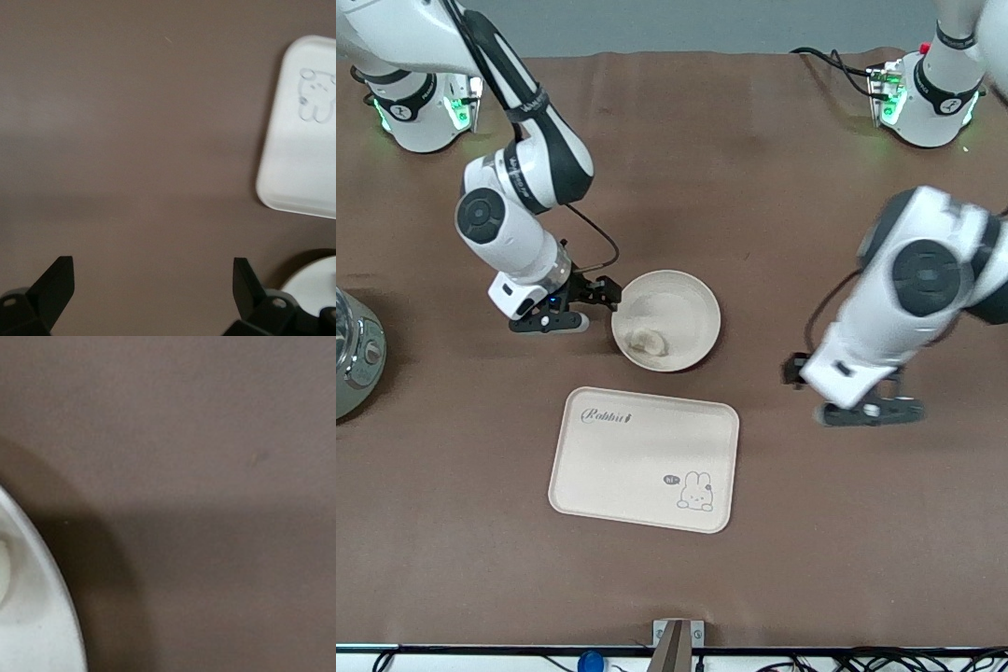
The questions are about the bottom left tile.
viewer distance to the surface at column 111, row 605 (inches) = 8
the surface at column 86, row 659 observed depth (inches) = 8
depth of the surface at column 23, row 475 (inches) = 8
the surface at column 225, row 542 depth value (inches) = 7
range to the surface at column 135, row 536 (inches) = 8
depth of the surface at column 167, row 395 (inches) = 8
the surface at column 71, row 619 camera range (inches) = 8
